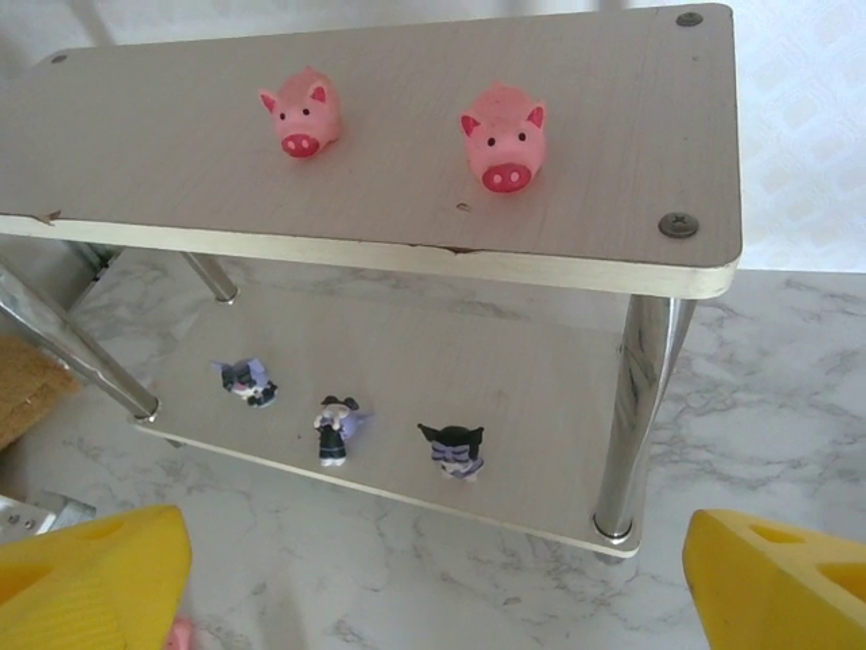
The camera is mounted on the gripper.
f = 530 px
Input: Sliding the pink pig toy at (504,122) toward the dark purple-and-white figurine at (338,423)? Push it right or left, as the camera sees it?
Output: Left
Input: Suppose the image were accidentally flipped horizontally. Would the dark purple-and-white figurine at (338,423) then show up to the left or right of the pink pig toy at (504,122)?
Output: Right
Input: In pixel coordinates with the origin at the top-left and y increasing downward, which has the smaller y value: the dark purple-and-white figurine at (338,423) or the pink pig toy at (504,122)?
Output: The pink pig toy
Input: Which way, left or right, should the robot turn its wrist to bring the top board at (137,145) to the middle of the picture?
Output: Left
